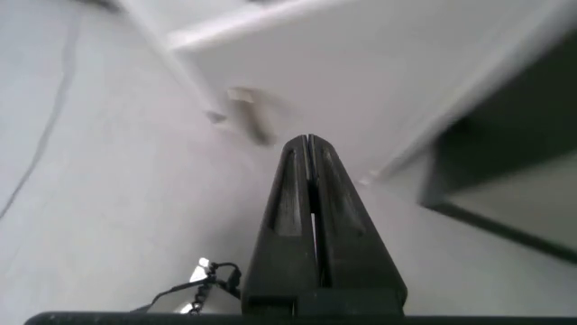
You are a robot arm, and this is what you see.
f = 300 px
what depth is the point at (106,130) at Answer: 1.090 m
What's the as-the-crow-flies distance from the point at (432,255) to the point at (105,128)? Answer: 1.233 m
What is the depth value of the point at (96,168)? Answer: 1.052 m
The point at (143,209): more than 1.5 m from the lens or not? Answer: no
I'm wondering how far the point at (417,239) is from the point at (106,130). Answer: 1.169 m
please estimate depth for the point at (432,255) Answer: 0.956 m
